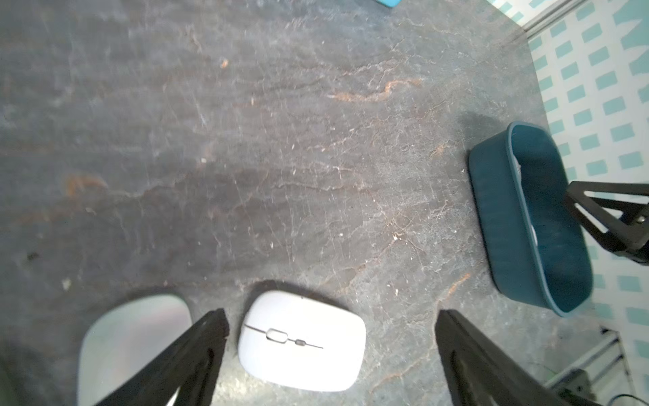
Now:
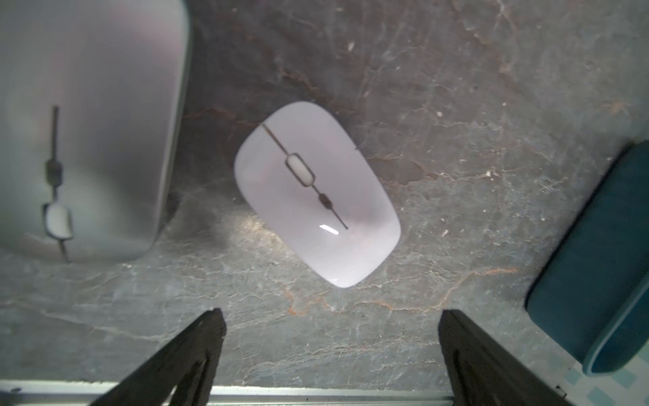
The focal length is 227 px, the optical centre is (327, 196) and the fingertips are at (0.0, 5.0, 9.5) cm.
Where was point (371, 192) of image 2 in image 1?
[325, 313]
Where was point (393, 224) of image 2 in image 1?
[352, 319]
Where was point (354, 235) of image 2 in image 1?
[330, 347]
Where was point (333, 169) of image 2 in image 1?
[295, 319]
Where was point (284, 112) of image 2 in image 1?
[253, 310]
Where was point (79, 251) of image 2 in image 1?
out of view
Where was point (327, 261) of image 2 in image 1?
[324, 376]
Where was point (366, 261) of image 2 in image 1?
[348, 355]
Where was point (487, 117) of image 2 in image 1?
[370, 213]
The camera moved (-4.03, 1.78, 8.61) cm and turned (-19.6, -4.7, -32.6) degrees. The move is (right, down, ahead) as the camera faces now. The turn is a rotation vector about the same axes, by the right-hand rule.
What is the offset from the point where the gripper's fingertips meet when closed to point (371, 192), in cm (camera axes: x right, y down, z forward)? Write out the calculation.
Same point in image 1: (325, 313)
Lens distortion: small
Corrected for the turn = (325, 313) rotated by (19.6, 4.7, 32.6) degrees = (306, 218)
Parallax in x = 306 - 371 = -65 px
Pixels from centre = 306 - 327 = -21 px
Depth = (focal length * move right - pixels from centre * move ahead) / parallax = (227 * (-4.03) - (-21) * 8.61) / (-65) = (-914.81 - (-180.81)) / (-65) = -734 / (-65) = 11.3 cm
Right of the camera = (x - centre x) * depth / focal length = (371 - 327) * 11.3 / 227 = 2.2 cm
Down from the camera = (y - centre y) * depth / focal length = (192 - 196) * 11.3 / 227 = -0.2 cm
Offset = (right, down, depth) - fingertips = (2.2, -0.2, 11.3) - (0.0, 5.0, 9.5) = (2.2, -5.2, 1.8) cm
Is that point where the fingertips would close? no
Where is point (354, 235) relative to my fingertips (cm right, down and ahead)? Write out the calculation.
Same point in image 1: (330, 347)
Lens distortion: small, but non-square pixels can throw off triangulation
Estimated depth ~ 12.4 cm
Right of the camera = (x - centre x) * depth / focal length = (354 - 327) * 12.4 / 227 = 1.5 cm
Down from the camera = (y - centre y) * depth / focal length = (235 - 196) * 12.4 / 227 = 2.1 cm
Offset = (right, down, depth) - fingertips = (1.5, 2.1, 12.4) - (0.0, 5.0, 9.5) = (1.5, -2.9, 2.9) cm
Is that point where the fingertips would close? no
